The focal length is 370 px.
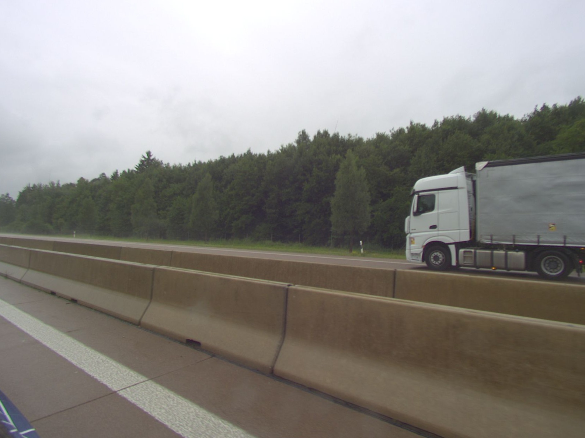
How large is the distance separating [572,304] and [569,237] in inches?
377

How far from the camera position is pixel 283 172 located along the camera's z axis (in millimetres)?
57674

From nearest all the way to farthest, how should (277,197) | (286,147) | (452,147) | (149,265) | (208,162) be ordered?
(149,265) → (452,147) → (277,197) → (286,147) → (208,162)

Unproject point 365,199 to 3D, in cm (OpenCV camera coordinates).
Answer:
(714, -188, 3623)

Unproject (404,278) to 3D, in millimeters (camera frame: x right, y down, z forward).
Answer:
(3578, 1840, 11790)

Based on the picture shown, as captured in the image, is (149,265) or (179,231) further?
(179,231)

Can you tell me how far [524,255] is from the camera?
12.5 meters

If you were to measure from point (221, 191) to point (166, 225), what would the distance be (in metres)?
13.0

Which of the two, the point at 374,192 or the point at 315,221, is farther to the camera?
the point at 315,221

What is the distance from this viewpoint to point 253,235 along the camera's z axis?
5984cm

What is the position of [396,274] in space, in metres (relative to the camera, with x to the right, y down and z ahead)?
(3.67, 1.92, 13.01)

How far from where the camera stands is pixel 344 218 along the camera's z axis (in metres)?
36.5

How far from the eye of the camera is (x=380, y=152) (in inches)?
2055

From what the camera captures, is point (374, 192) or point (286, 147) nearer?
point (374, 192)

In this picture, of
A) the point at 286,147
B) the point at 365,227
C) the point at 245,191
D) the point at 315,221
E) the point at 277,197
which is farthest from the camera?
the point at 286,147

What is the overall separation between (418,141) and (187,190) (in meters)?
45.7

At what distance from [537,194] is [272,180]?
47.3 metres

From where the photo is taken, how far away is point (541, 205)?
12250 mm

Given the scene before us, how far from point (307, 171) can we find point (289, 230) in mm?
9438

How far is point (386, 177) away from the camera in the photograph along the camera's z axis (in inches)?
1783

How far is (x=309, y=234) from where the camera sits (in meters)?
52.4

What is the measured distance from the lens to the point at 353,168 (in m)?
36.5

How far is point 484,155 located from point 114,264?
43.5 meters
